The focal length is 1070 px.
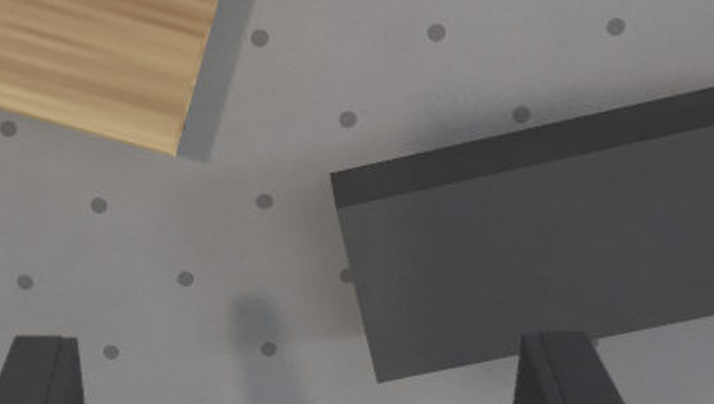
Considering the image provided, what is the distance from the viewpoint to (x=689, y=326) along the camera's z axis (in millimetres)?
260

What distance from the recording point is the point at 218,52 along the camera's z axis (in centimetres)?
22.7

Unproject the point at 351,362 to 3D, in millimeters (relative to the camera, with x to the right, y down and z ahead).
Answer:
(-2, 38, 257)

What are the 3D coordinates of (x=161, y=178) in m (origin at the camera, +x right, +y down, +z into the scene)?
(-0.044, -0.005, 0.236)

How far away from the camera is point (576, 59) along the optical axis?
0.234 meters

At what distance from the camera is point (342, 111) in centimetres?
23.4

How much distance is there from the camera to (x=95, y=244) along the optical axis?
0.240 m

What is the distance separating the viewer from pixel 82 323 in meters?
0.247

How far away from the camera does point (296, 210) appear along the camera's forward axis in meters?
0.241

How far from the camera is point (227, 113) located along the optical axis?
23.2 centimetres
